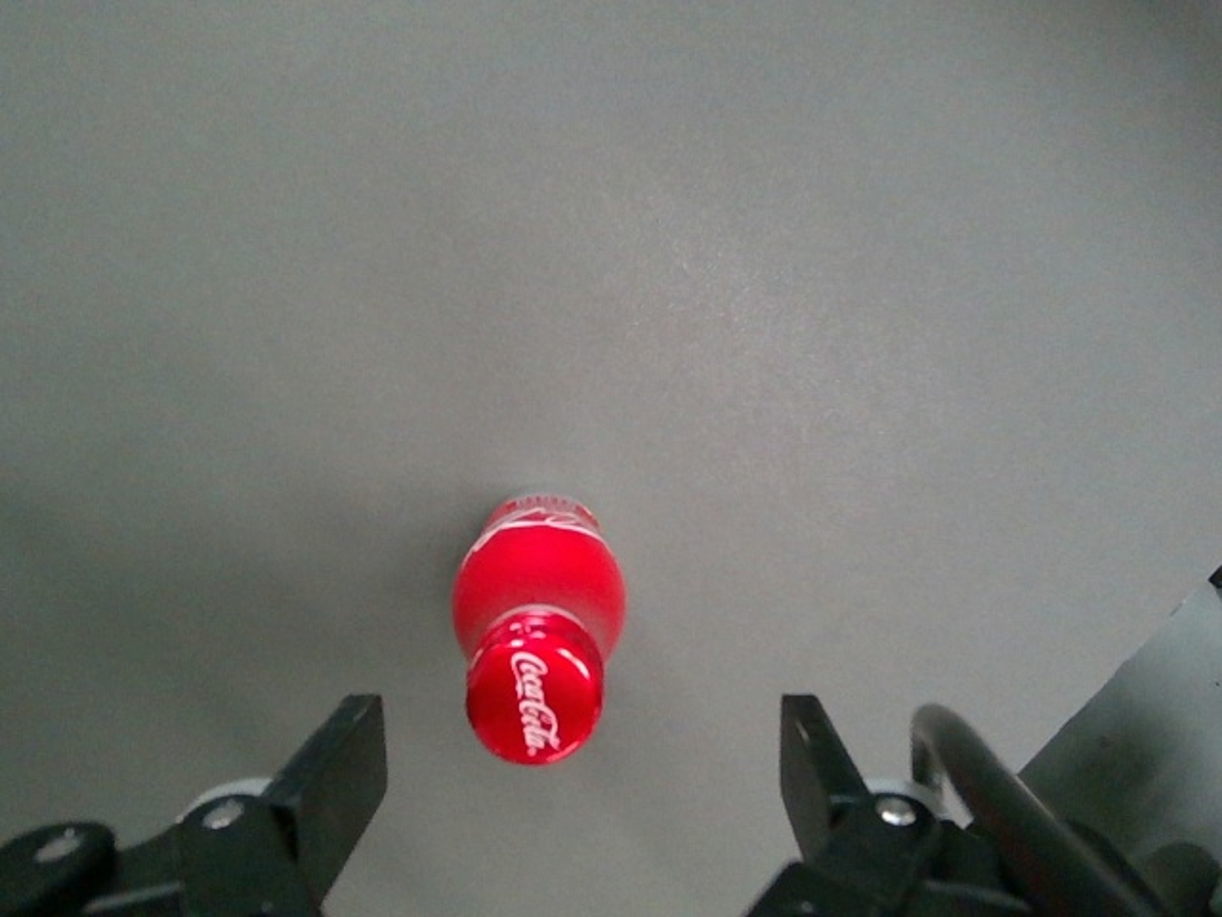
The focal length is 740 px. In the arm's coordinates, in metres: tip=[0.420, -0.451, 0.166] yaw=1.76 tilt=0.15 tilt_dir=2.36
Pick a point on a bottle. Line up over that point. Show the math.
Bottle: pixel (524, 679)
Spot straight below the gripper: (573, 712)
Offset right in the picture ≈ -0.009 m
Offset up in the picture ≈ 0.015 m
Picture right, in the arm's axes = (cos(yaw), sin(yaw)) = (cos(1.76), sin(1.76)) = (-0.188, 0.982)
Picture up, in the arm's axes = (-sin(yaw), cos(yaw)) = (-0.982, -0.188)
Move = offset right × picture right + offset up × picture up = -0.009 × (-0.188, 0.982) + 0.015 × (-0.982, -0.188) = (-0.013, -0.012) m
Target = tip + move = (0.420, -0.451) + (-0.013, -0.012) = (0.407, -0.463) m
Length of the move = √((-0.013)² + (-0.012)²) = 0.018 m
Lined up to begin with (within 0.02 m)? 0.018 < 0.02, so yes
